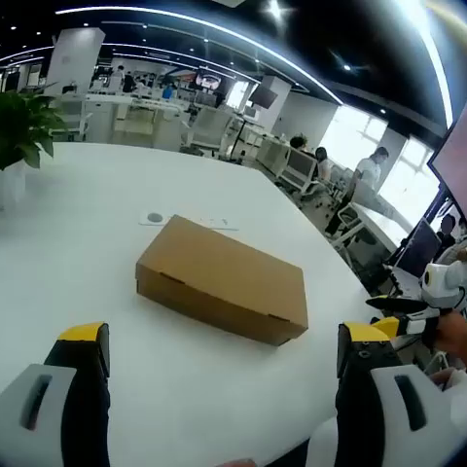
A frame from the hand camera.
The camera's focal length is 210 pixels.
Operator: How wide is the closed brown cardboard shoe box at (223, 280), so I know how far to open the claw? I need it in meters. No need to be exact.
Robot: I'd say 0.17 m.
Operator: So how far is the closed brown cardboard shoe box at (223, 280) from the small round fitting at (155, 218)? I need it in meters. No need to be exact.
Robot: The distance is about 0.30 m.
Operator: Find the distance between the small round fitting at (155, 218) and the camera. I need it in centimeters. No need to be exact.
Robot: It's 53 cm away.
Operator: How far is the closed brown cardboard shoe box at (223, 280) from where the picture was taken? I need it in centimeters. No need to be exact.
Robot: Approximately 32 cm.
